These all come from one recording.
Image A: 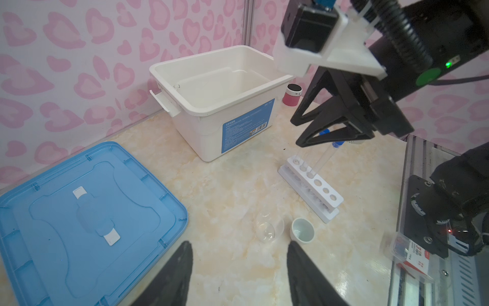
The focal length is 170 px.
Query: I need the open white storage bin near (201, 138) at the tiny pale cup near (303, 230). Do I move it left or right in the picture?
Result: Right.
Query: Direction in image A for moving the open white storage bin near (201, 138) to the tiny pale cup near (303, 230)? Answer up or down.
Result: Down.
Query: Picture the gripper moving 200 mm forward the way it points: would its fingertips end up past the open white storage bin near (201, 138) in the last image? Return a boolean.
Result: False
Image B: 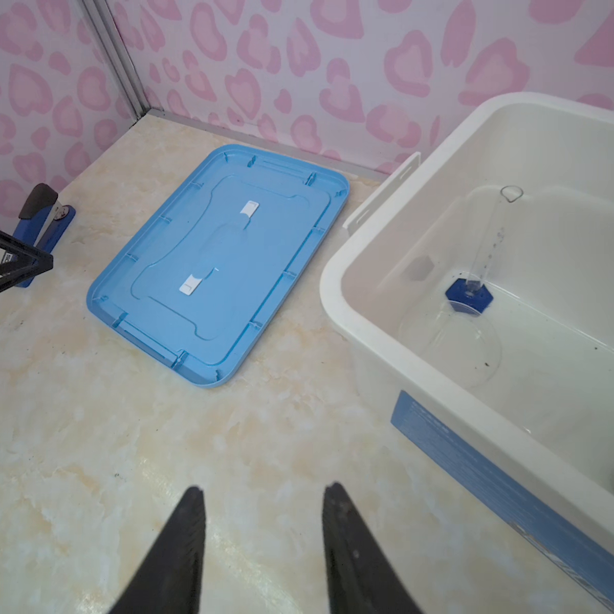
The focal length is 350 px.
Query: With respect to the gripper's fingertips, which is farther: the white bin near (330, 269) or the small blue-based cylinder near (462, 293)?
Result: The small blue-based cylinder.
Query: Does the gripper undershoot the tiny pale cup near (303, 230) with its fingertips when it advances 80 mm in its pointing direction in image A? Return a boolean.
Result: True
